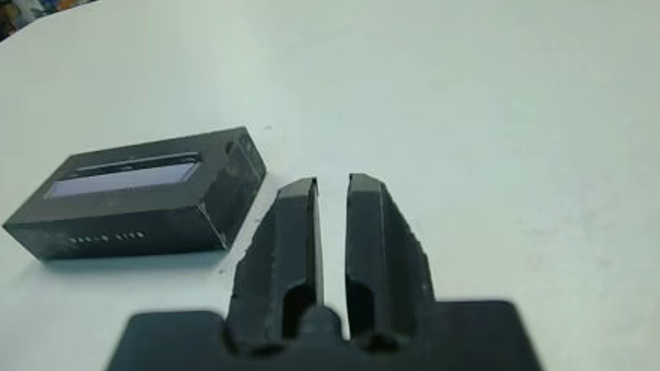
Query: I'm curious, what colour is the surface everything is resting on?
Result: The surface is white, with a slightly greenish tint.
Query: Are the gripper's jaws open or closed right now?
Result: Slightly open, nearly closed
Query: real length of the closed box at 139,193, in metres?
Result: About 0.122 meters, I think.
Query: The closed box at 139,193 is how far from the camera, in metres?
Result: About 0.192 meters.
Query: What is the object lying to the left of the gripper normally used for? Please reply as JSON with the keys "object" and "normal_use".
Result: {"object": "box", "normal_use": "packaging and protecting a product"}
